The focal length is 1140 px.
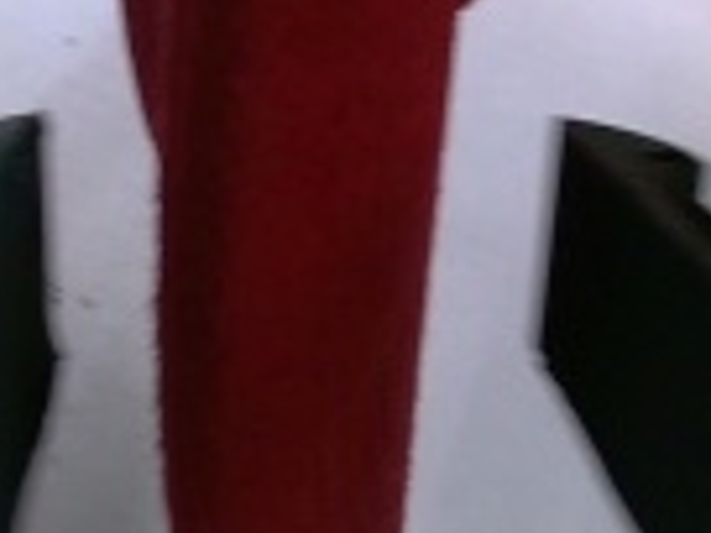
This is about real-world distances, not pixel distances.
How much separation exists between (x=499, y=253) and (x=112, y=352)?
11.2 cm

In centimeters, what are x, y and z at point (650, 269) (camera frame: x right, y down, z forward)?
(2.2, 0.0, 9.1)

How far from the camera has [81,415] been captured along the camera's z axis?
240 millimetres

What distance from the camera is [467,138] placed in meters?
0.335

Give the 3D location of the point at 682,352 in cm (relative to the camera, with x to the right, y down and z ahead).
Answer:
(2.3, 0.6, 8.7)

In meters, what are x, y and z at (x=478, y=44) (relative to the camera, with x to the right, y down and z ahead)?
(0.038, -0.071, 0.363)

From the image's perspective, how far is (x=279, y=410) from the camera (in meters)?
0.081

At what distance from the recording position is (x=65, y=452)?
234 millimetres

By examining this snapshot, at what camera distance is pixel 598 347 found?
0.327 feet

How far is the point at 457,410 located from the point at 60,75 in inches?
5.27

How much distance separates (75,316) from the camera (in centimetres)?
25.4

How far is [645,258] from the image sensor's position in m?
0.093

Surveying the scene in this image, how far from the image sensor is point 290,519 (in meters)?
0.085

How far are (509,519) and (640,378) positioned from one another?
0.177 metres

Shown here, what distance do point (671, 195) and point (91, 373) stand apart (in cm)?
17.7

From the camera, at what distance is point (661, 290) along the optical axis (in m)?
0.090

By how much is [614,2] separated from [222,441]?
13.99 inches
